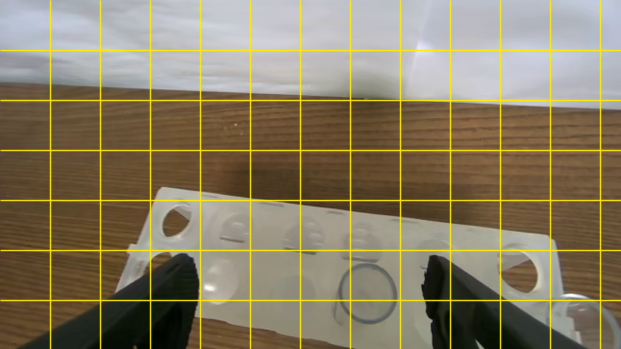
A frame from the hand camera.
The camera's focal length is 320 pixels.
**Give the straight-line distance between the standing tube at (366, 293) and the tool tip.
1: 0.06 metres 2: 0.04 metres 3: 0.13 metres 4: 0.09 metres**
2

